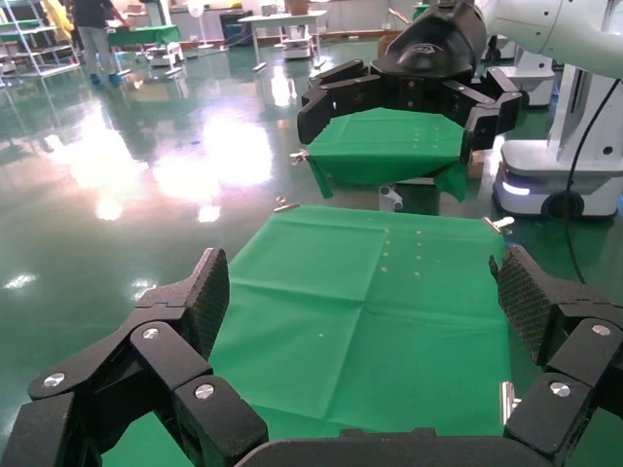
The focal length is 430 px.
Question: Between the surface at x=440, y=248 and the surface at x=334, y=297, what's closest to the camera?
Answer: surface at x=334, y=297

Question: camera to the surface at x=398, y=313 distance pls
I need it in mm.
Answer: 794

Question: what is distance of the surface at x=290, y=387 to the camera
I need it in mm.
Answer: 660

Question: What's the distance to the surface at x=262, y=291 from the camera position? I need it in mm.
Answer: 854

